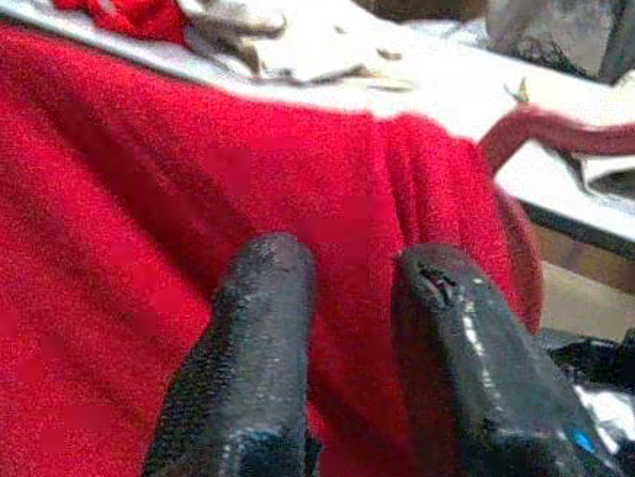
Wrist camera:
[request] how far away is pixel <571, 229> from the camera in this shot
a) 100.6 centimetres
b) 28.5 centimetres
c) 189.1 centimetres
d) 53.6 centimetres
[reply] d
[request] What's the distance from my viewpoint to pixel <283, 80>?
a) 69.2 centimetres
b) 46.6 centimetres
c) 31.4 centimetres
d) 21.1 centimetres
[reply] a
[request] Distance, pixel <479, 279> to pixel <283, 80>?
a) 64.8 centimetres
b) 125.3 centimetres
[reply] a
[request] closer one? pixel <479, 279> / pixel <26, 146>
a) pixel <479, 279>
b) pixel <26, 146>
[reply] a
